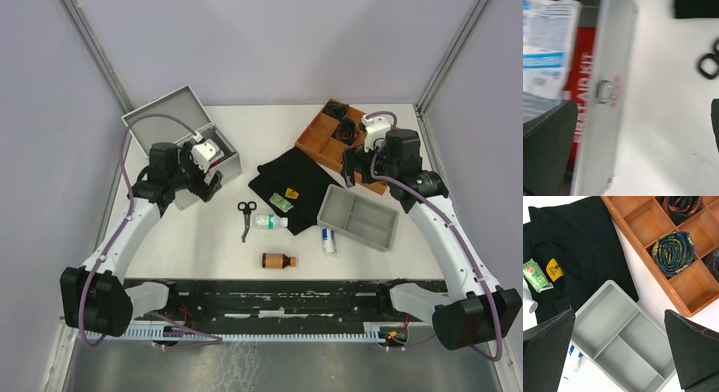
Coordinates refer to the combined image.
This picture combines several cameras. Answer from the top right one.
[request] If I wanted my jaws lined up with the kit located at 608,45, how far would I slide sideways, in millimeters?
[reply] 34 mm to the left
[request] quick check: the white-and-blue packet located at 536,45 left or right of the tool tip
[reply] left
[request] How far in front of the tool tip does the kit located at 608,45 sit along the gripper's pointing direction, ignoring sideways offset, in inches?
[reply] approx. 3.5 in
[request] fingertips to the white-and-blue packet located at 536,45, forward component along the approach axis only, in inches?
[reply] approx. 4.5 in
